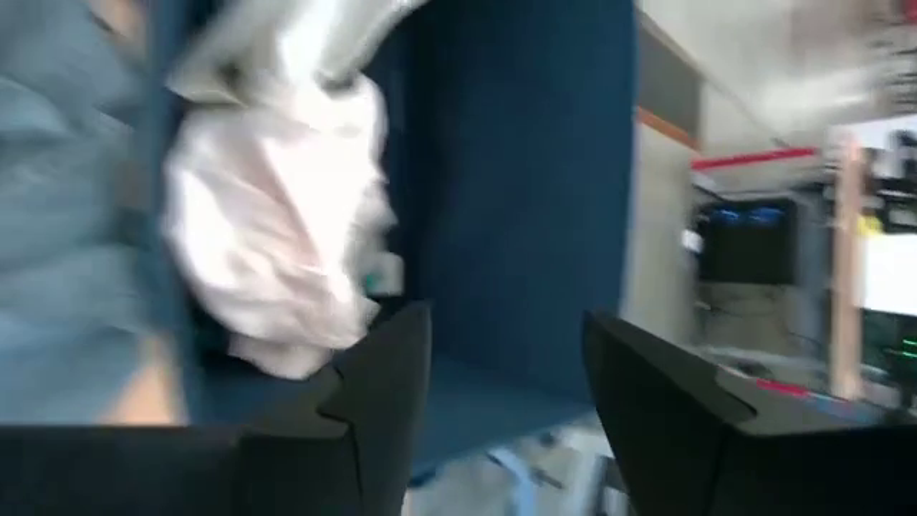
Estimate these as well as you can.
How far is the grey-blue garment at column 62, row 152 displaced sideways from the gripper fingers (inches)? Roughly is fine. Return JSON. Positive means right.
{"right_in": -11}
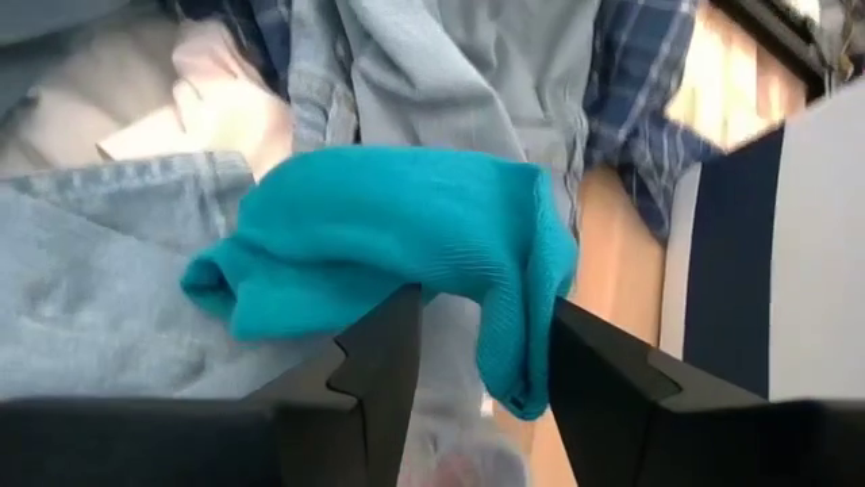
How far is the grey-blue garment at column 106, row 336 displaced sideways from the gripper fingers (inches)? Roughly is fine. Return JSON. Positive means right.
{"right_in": -4}
